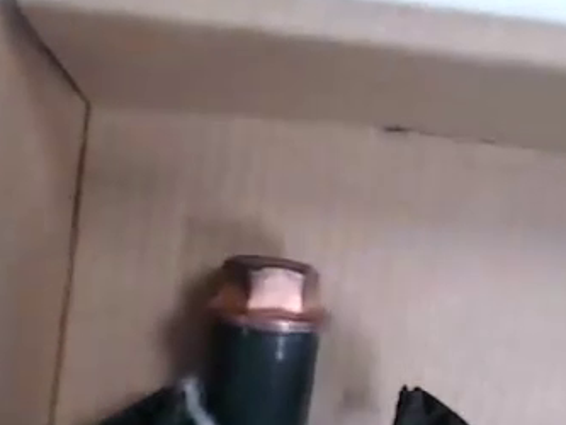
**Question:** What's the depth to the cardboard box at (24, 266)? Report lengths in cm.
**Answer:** Around 10.7 centimeters.

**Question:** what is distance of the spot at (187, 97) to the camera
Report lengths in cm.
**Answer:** Around 12.3 centimeters.

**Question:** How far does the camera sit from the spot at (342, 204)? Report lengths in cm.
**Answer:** I'd say 13.7 centimeters.

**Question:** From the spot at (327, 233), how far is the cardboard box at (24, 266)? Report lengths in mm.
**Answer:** Best guess: 54 millimeters.

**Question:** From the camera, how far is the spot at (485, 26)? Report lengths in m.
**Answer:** The depth is 0.087 meters.

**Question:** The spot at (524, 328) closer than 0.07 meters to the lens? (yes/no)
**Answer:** no

